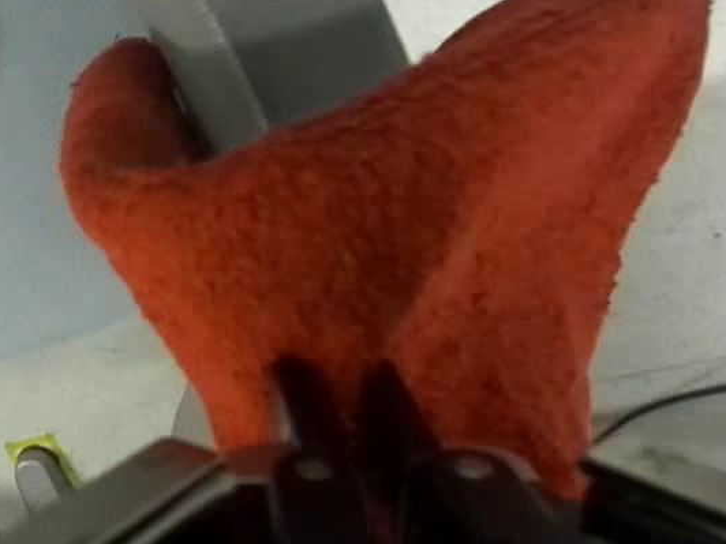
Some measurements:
[request] What's the z-distance of the towel at (389, 231) from the camera?
1) 16.2 cm 2) 34.4 cm
[reply] 1
[request] What's farther from the viewpoint: the point at (52, 396) or the point at (261, 390)?
1) the point at (261, 390) 2) the point at (52, 396)
[reply] 2
[request] Need depth of the point at (467, 182) from the camera.
1) 9.4 cm 2) 29.3 cm 3) 16.6 cm 4) 51.9 cm
[reply] 3
